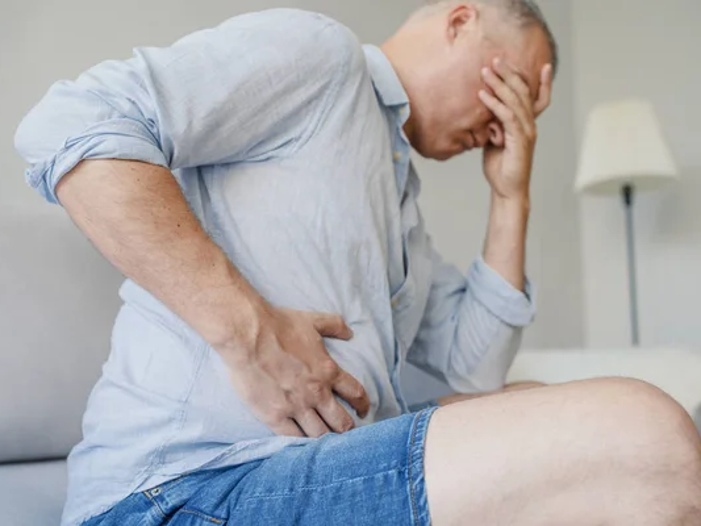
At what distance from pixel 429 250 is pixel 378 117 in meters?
0.35

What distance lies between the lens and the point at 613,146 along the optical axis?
247 cm

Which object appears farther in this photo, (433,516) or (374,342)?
(374,342)

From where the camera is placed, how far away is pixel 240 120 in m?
0.81

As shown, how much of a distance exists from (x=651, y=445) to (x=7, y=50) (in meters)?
1.24

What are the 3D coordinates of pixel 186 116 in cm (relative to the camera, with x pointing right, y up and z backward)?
(-16, 14, -77)

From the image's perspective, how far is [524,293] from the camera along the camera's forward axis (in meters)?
1.23

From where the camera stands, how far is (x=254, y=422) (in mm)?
748

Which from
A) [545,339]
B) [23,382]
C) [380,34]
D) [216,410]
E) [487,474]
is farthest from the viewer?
[545,339]

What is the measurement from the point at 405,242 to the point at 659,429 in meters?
0.53

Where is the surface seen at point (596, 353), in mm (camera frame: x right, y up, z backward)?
(515, -189, -1633)

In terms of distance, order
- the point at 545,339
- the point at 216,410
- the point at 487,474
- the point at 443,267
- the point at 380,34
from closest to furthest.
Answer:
the point at 487,474, the point at 216,410, the point at 443,267, the point at 380,34, the point at 545,339

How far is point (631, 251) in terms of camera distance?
2683mm

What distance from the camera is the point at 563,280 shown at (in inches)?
110

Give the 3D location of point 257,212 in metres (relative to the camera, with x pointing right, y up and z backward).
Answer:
(-0.10, 0.05, -0.82)

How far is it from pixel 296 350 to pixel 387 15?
5.17ft

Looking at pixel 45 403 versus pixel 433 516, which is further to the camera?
pixel 45 403

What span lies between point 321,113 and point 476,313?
0.49 metres

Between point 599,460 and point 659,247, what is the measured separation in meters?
2.41

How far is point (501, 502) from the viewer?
559 mm

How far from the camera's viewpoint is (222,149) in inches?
32.0

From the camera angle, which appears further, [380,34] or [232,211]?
[380,34]

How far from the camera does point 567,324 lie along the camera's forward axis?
9.18ft
